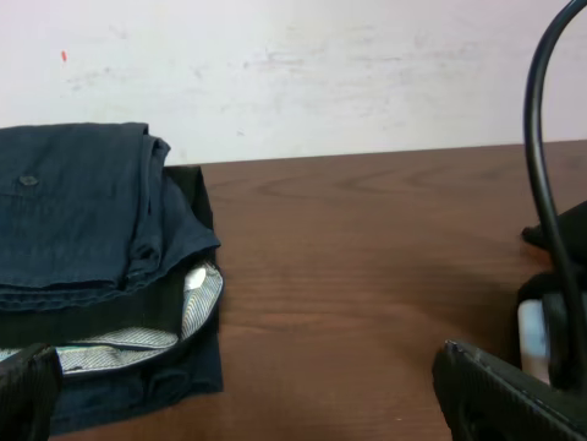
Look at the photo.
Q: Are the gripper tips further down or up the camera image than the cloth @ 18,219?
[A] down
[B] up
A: A
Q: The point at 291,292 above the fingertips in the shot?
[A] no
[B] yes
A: B
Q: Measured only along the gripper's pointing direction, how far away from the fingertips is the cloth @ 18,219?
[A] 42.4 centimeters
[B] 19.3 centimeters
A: B
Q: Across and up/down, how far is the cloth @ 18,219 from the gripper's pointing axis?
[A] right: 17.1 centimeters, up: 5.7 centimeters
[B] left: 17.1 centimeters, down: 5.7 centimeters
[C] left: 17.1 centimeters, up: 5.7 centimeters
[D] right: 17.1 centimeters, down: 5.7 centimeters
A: B
